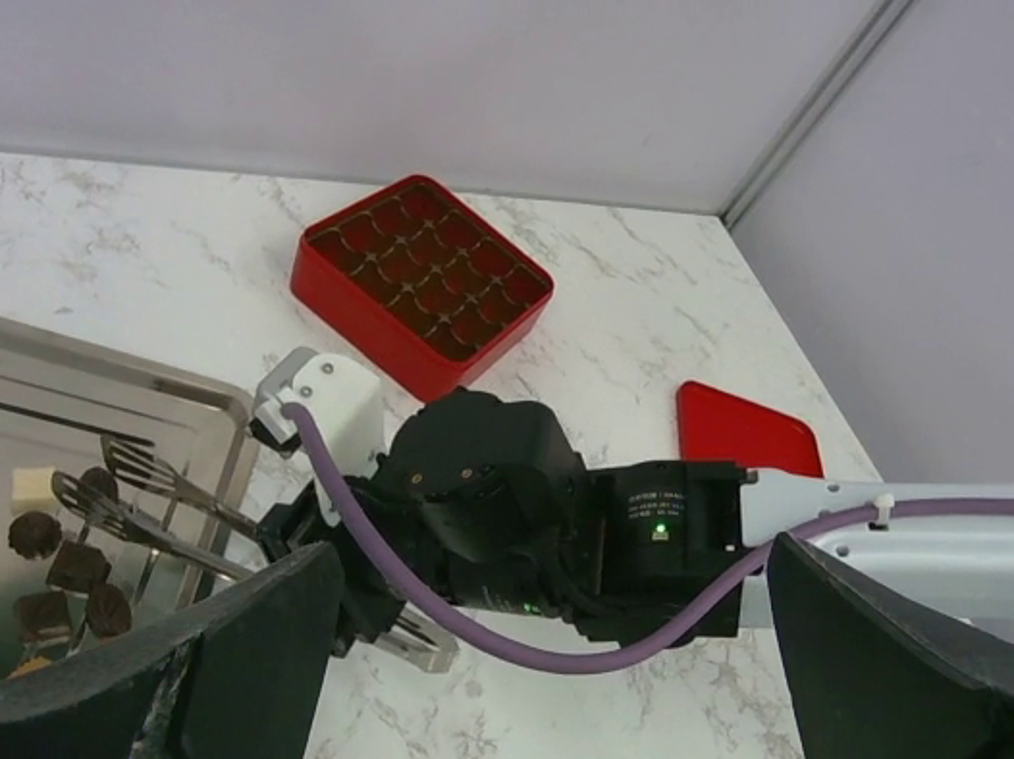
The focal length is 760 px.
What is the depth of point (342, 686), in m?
0.511
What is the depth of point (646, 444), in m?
0.767
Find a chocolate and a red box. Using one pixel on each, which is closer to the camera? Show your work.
Chocolate: at (35, 534), depth ≈ 47.0 cm
Red box: at (407, 274), depth ≈ 68.5 cm
Depths: 47.0 < 68.5
Closer: chocolate
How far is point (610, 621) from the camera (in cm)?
33.4
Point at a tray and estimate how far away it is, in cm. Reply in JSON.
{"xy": [22, 395], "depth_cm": 52.0}
